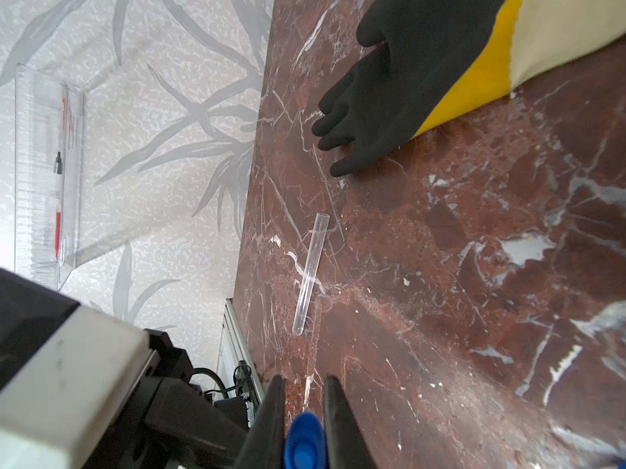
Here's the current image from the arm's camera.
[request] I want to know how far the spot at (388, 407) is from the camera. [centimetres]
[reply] 20.9 centimetres
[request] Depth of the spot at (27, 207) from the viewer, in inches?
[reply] 15.9 inches
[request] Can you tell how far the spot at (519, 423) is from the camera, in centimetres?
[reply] 13.7 centimetres
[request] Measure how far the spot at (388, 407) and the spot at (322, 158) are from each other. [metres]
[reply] 0.245 metres
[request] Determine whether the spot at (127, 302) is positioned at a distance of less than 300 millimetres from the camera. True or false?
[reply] false
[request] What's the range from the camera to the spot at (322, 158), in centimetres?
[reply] 32.1 centimetres
